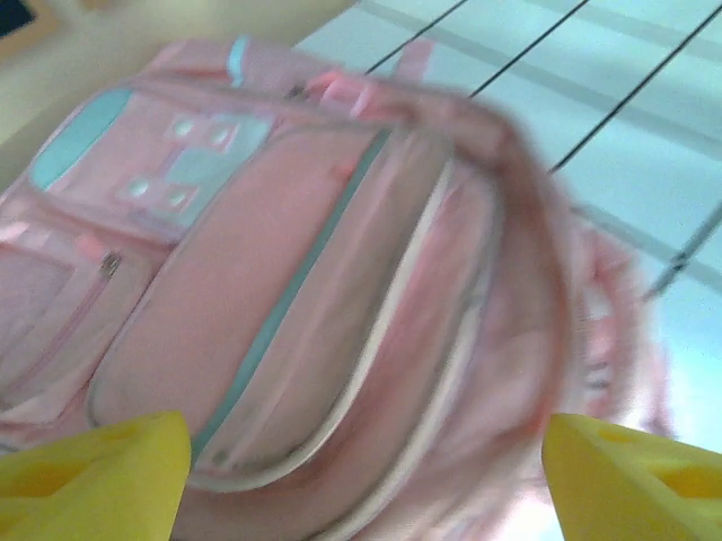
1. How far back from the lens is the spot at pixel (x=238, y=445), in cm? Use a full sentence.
The camera's distance to the spot at pixel (x=238, y=445) comes out to 19.2 centimeters.
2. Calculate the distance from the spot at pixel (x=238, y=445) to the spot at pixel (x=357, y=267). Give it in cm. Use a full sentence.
A straight line from the spot at pixel (x=238, y=445) to the spot at pixel (x=357, y=267) would be 10.0 centimeters long.
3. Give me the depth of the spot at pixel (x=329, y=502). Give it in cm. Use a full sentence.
In this image, the depth of the spot at pixel (x=329, y=502) is roughly 17.6 centimeters.
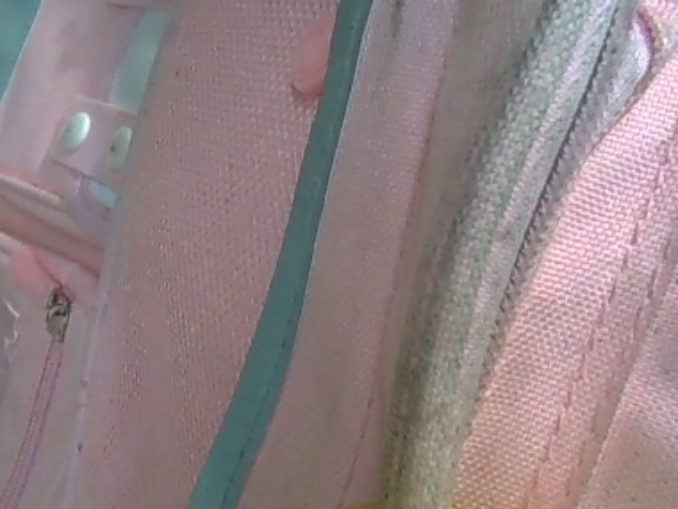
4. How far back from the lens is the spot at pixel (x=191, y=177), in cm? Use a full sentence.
The camera's distance to the spot at pixel (x=191, y=177) comes out to 17.1 centimeters.
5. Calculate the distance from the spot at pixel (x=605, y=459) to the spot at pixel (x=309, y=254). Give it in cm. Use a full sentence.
A straight line from the spot at pixel (x=605, y=459) to the spot at pixel (x=309, y=254) would be 6.3 centimeters long.
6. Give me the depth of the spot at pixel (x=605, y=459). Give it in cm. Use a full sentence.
In this image, the depth of the spot at pixel (x=605, y=459) is roughly 11.0 centimeters.
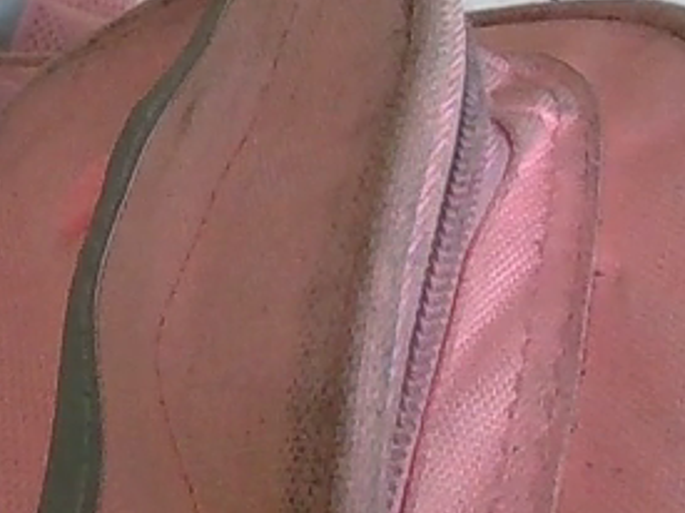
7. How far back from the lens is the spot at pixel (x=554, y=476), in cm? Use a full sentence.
The camera's distance to the spot at pixel (x=554, y=476) comes out to 11.2 centimeters.
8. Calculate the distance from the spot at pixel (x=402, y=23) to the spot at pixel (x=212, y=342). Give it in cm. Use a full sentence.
A straight line from the spot at pixel (x=402, y=23) to the spot at pixel (x=212, y=342) would be 4.5 centimeters long.
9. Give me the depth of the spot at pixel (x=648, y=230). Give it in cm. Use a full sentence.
In this image, the depth of the spot at pixel (x=648, y=230) is roughly 12.1 centimeters.
